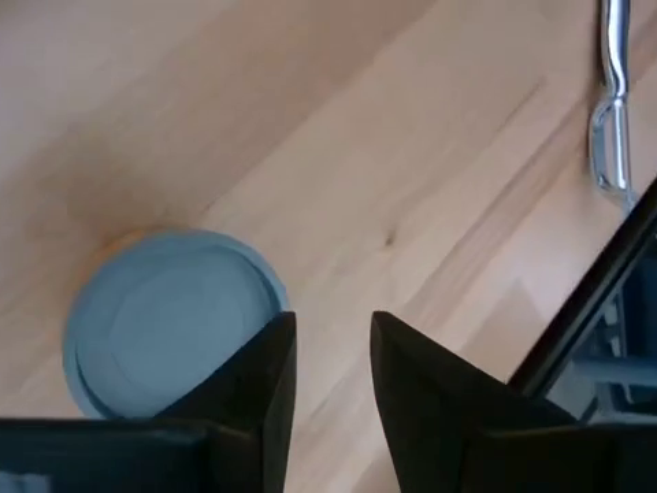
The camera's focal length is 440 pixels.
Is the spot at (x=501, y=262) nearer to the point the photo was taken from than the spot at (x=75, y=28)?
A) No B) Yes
A
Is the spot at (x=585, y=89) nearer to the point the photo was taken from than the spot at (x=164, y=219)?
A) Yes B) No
B
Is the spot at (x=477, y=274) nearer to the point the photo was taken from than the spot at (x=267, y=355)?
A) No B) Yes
A
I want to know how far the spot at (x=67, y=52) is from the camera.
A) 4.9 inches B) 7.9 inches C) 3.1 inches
A
